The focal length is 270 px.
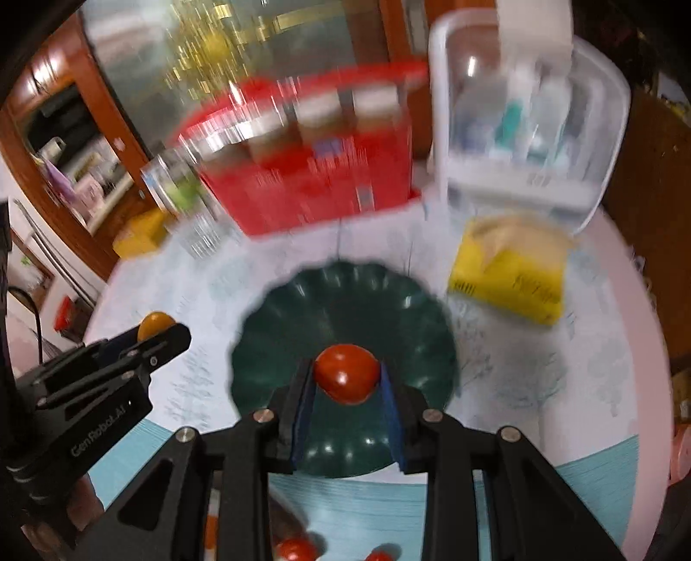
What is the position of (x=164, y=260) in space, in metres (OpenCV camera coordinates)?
(-0.383, -0.077, 0.456)

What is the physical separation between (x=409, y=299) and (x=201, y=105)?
0.571 metres

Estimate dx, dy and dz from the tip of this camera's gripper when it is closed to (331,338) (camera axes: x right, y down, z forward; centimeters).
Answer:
(-1.8, 0.9, 15.9)

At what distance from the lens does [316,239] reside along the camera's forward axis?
0.387 metres

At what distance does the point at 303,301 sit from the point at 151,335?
0.204 meters

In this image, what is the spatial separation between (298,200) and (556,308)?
346mm

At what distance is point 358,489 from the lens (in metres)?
0.203

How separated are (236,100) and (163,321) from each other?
270 mm

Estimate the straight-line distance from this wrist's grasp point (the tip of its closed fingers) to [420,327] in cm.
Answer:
15.4

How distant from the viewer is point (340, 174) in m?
0.315

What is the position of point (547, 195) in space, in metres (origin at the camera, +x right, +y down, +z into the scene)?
(0.248, -0.125, 0.238)

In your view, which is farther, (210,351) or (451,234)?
(451,234)

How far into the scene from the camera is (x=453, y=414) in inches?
8.84

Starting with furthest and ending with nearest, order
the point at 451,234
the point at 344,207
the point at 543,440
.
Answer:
1. the point at 344,207
2. the point at 451,234
3. the point at 543,440

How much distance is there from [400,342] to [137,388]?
23.8 centimetres

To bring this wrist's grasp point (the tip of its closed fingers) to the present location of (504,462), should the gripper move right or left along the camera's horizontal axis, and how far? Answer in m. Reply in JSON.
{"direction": "right", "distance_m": 0.044}

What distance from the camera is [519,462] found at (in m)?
0.053

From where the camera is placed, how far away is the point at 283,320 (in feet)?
1.015

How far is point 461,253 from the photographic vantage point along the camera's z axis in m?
0.261

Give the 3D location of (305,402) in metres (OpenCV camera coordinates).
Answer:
(-0.016, 0.040, 0.094)

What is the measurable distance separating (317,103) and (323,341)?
0.900ft

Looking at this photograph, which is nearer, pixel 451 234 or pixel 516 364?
pixel 516 364

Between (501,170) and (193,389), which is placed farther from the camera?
(193,389)

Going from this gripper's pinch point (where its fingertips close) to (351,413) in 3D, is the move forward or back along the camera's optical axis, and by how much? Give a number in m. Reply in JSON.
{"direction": "forward", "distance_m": 0.113}

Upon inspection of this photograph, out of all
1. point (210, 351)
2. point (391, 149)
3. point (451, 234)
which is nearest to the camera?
point (391, 149)

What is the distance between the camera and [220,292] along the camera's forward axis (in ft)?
1.213

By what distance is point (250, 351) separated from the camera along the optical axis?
0.287 m
